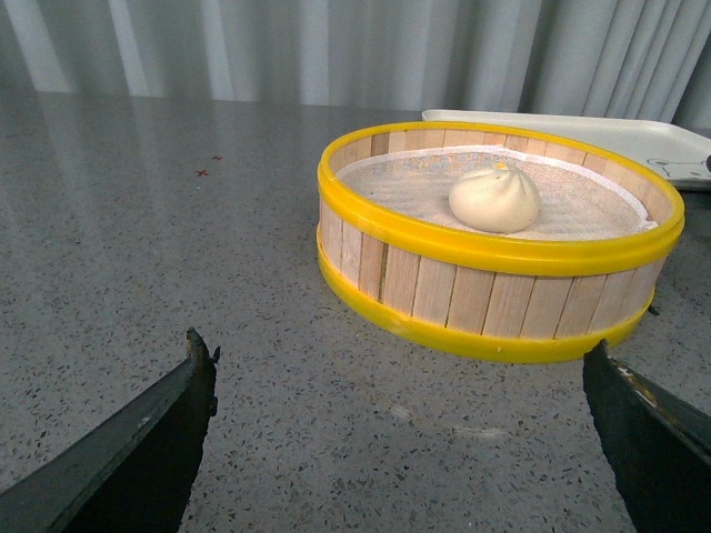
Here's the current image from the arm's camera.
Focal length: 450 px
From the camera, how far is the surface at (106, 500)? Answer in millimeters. 63 millimeters.
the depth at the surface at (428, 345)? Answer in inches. 8.9 inches.
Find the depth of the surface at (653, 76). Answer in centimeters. 69.1 centimeters.
